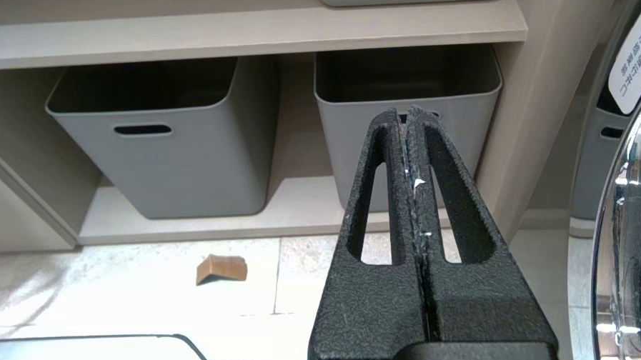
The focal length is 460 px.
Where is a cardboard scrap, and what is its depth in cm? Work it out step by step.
Position in the image: (219, 267)
Opposite edges: (196, 270), (246, 265)
Size in the image = √((246 − 196)² + (270 − 265)²) = 50 px
Physical size ≈ 8.7 cm
Distance = focal length × physical size ÷ size in the image = 460 × 8.7 ÷ 50 = 80.0 cm
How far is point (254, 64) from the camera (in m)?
0.76
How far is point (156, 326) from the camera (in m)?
0.76
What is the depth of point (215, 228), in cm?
83.9
